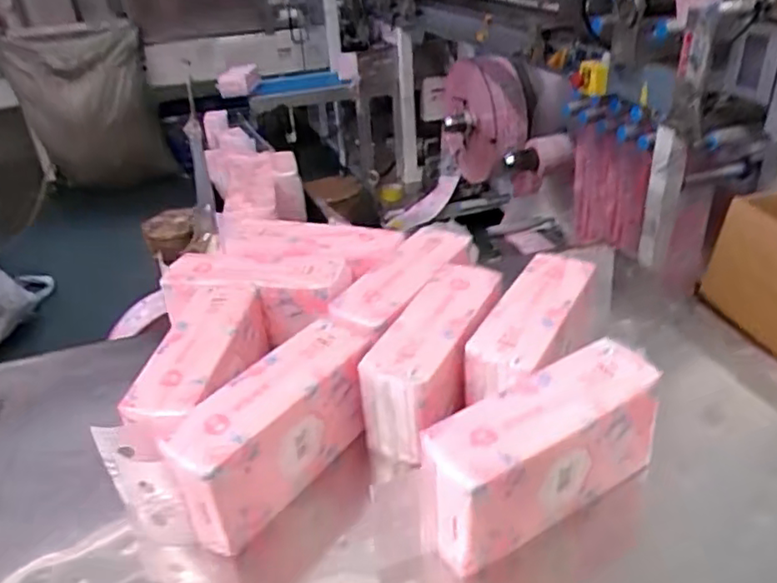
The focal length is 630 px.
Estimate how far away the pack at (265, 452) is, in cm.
71.7
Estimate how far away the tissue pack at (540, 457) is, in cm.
65.6
